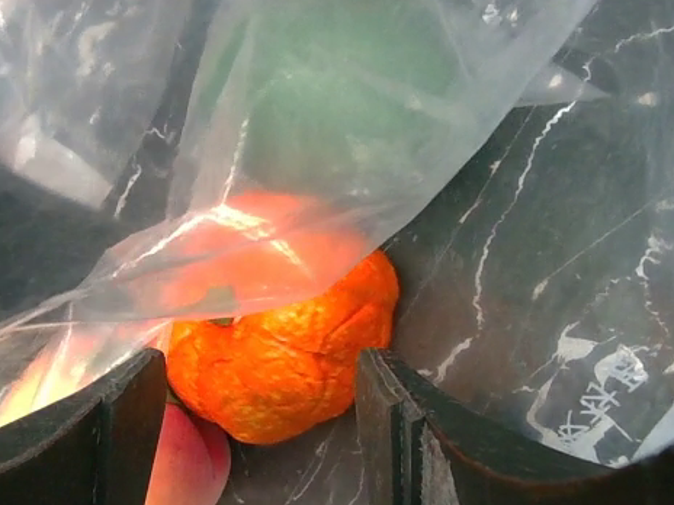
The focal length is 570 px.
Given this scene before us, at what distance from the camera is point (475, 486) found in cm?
6.4

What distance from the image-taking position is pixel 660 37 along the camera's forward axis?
175 mm

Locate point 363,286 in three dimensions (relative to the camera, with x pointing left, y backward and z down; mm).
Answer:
(-8, -176, 11)

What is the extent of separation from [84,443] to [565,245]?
0.466 feet

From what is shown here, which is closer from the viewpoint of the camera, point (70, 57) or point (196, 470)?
point (196, 470)

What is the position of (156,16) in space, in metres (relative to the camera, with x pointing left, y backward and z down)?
(0.095, -0.299, -0.123)

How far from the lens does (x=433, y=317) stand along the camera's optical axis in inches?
7.35

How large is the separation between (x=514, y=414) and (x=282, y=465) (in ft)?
0.275

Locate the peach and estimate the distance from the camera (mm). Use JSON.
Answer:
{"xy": [175, 470], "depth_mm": 168}

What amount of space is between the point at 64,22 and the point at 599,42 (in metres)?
0.294

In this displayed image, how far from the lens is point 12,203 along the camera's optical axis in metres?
0.186

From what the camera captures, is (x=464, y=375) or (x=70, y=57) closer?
(x=464, y=375)

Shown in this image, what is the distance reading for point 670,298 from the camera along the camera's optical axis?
157 mm

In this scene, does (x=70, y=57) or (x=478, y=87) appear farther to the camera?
(x=70, y=57)

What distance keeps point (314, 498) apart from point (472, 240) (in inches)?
4.02

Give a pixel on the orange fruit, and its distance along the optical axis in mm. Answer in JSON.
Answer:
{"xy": [283, 354], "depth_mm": 165}

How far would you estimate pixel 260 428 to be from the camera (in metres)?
0.170

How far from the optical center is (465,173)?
0.195 m

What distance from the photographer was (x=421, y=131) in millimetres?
205
